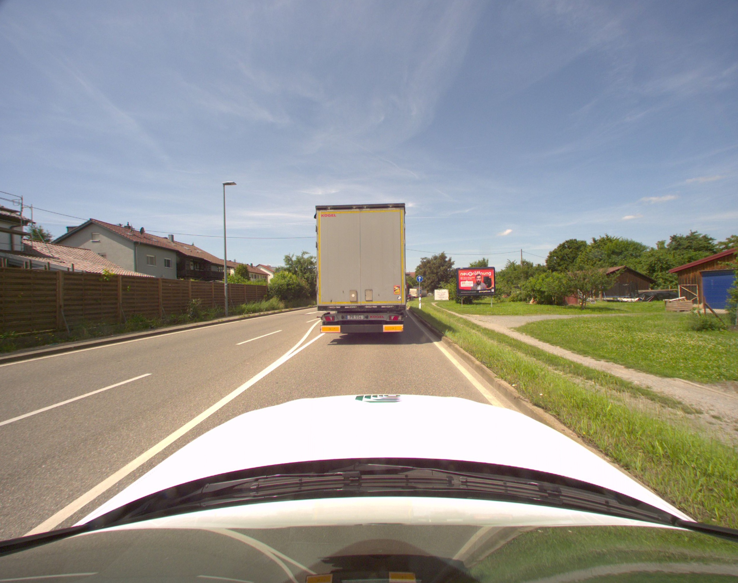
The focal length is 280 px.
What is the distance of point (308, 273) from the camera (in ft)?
105

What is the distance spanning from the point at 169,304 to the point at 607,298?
43073mm

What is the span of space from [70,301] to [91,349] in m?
2.44

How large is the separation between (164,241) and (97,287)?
37175mm

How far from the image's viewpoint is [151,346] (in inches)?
313

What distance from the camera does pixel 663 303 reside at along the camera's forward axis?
1141 inches

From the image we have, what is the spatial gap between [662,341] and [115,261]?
44657 mm

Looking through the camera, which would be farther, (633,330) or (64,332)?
(633,330)

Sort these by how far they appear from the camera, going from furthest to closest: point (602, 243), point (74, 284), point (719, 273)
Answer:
point (602, 243)
point (719, 273)
point (74, 284)

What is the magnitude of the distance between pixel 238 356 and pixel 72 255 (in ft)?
95.8

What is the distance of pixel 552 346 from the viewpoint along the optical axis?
924 centimetres

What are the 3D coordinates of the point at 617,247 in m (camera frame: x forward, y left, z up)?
(48.06, -42.44, 7.28)

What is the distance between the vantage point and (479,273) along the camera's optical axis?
91.1ft

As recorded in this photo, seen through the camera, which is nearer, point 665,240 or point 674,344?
point 674,344

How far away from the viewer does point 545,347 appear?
918cm

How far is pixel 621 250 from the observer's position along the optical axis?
47542 mm

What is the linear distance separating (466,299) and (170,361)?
31.6 metres

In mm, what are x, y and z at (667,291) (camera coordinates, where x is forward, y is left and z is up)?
(34569, -36758, -216)

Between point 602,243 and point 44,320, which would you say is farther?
point 602,243

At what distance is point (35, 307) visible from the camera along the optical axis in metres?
7.84

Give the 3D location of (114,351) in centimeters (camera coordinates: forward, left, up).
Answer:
(750, 706, -164)

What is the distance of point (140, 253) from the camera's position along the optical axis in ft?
106

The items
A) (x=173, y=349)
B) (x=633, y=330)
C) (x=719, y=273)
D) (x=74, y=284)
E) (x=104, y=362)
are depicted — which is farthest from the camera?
(x=719, y=273)
